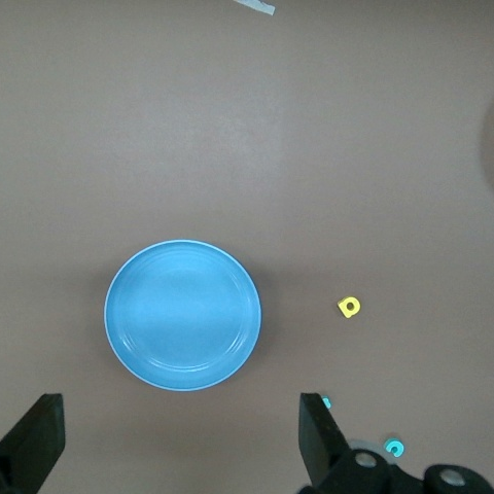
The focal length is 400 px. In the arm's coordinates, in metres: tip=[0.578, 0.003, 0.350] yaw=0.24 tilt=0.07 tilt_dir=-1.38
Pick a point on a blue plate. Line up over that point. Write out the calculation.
Blue plate: at (182, 313)
Spot straight below the gripper: (200, 255)
Gap right in the picture ≈ -0.026 m
Gap up in the picture ≈ -0.077 m
Picture right, in the arm's axes = (cos(yaw), sin(yaw)) = (cos(0.24), sin(0.24)) = (0.971, 0.238)
Picture up, in the arm's axes = (-sin(yaw), cos(yaw)) = (-0.238, 0.971)
Move = gap right * picture right + gap up * picture up = -0.026 * (0.971, 0.238) + (-0.077) * (-0.238, 0.971) = (-0.007, -0.081) m
New position = tip + move = (0.578, 0.003) + (-0.007, -0.081) = (0.571, -0.078) m
Distance to move = sqrt((-0.007)^2 + (-0.081)^2) = 0.081 m
Lined up already (within 0.02 m)? 0.081 >= 0.02, so no
